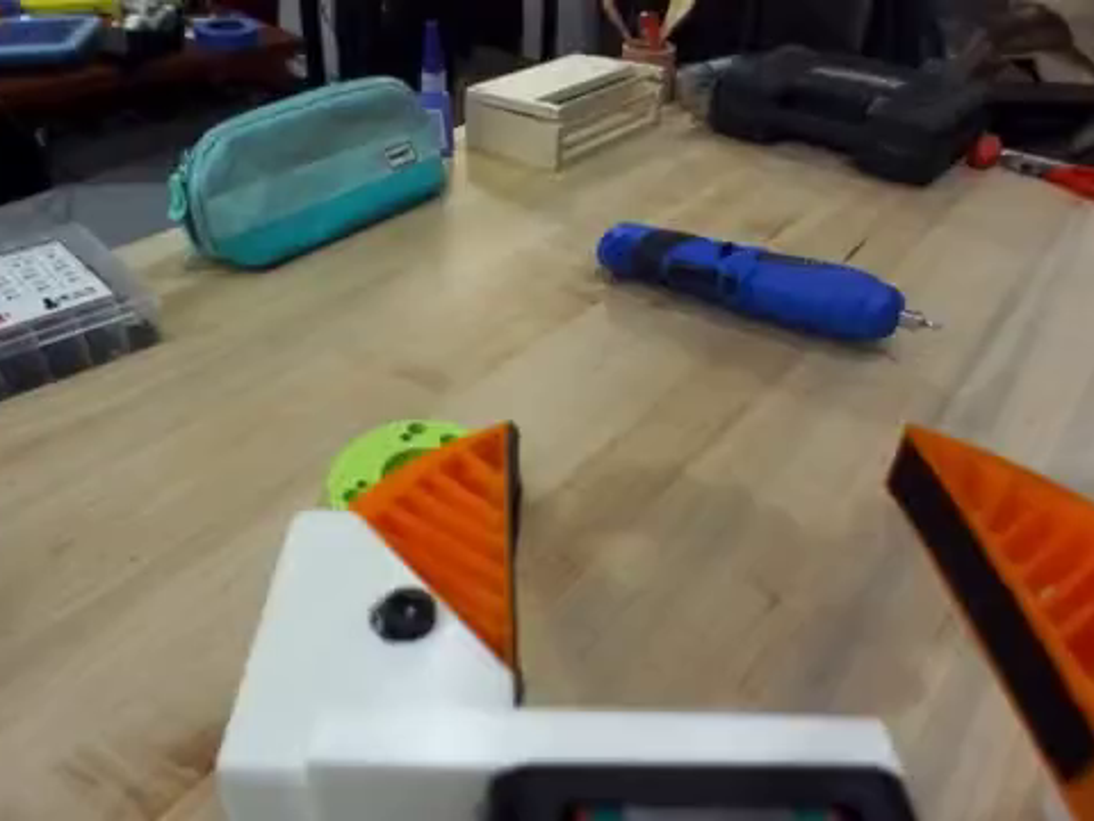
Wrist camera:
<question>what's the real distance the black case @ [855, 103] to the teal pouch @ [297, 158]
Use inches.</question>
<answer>Close to 20 in.</answer>
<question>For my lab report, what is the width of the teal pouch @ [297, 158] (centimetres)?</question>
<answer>Approximately 10 cm.</answer>
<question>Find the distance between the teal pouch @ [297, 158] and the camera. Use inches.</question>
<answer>Somewhere near 24 in.</answer>
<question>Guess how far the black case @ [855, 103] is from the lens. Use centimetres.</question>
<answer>78 cm from the camera.</answer>
